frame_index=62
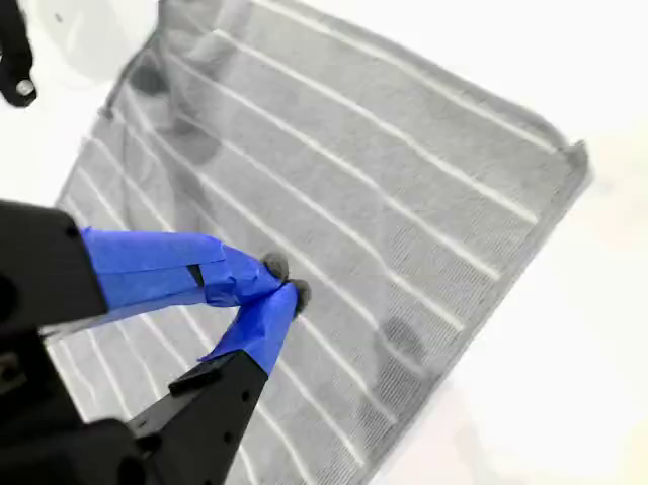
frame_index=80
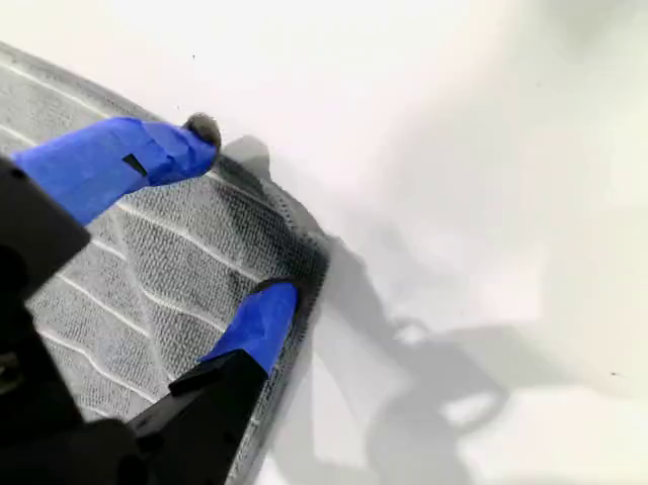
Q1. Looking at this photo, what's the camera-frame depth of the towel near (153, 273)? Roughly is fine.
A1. Somewhere near 0.17 m.

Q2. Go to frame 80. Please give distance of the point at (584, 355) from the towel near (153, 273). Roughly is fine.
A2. Somewhere around 0.15 m.

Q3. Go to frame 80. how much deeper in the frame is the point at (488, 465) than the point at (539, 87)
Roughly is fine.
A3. 0.03 m behind.

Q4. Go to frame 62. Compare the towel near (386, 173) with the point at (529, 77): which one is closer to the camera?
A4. the point at (529, 77)

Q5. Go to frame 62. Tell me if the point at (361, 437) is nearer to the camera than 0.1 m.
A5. no

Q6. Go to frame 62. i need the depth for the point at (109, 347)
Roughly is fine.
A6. The camera is 0.31 m from the point at (109, 347).

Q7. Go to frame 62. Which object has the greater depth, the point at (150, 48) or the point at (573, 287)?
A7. The point at (150, 48) is farther.

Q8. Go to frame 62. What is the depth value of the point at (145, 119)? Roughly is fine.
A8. It's roughly 0.32 m from the lens.

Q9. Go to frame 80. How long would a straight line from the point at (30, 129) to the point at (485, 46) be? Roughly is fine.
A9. Straight line: 0.17 m.

